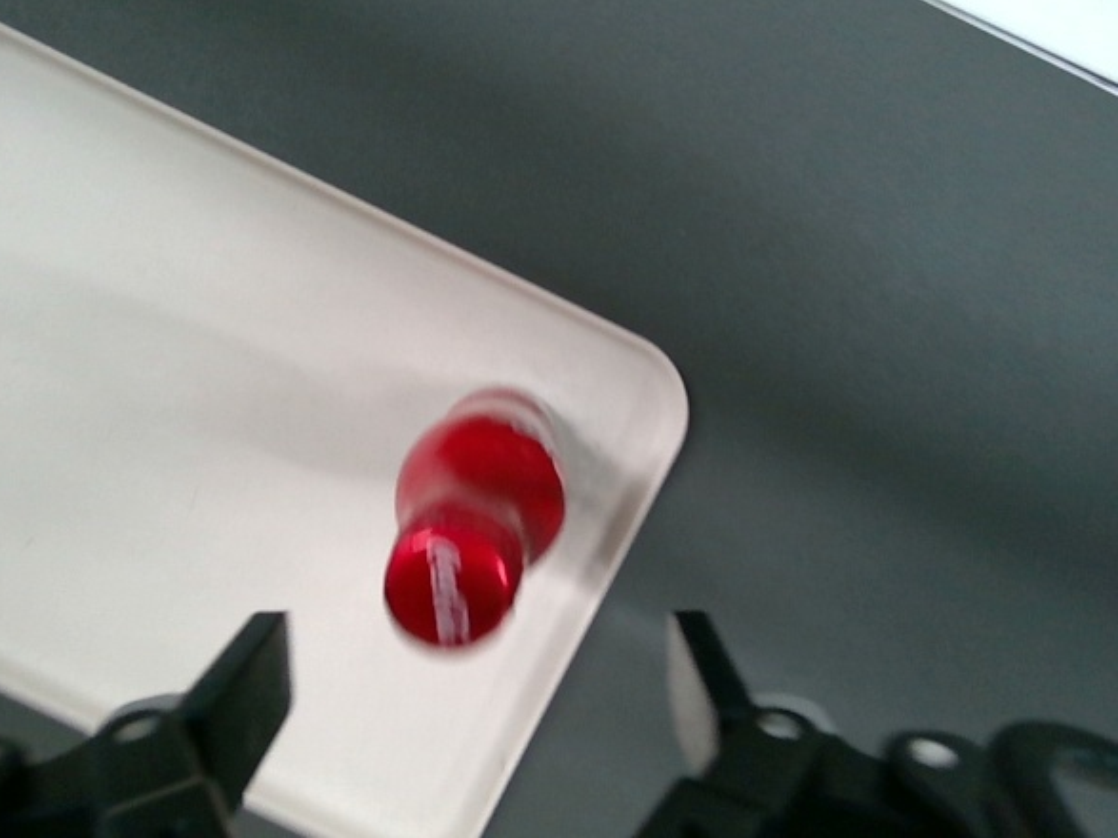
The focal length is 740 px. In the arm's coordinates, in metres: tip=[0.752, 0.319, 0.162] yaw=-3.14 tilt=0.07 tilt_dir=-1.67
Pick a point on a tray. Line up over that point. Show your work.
Tray: pixel (130, 341)
Going straight down, the gripper lands at: (479, 584)
Gap right in the picture ≈ -0.162 m
Gap up in the picture ≈ 0.065 m
Picture right, in the arm's axes = (cos(yaw), sin(yaw)) = (cos(-3.14), sin(-3.14)) = (-1.000, -0.002)
Picture up, in the arm's axes = (-sin(yaw), cos(yaw)) = (0.002, -1.000)
Move = gap right × picture right + gap up × picture up = -0.162 × (-1.000, -0.002) + 0.065 × (0.002, -1.000) = (0.162, -0.065) m
New position = tip + move = (0.752, 0.319) + (0.162, -0.065) = (0.914, 0.254) m
Length of the move = √(0.162² + (-0.065)²) = 0.175 m
Already lined up (within 0.02 m)? 0.175 ≥ 0.02, so no
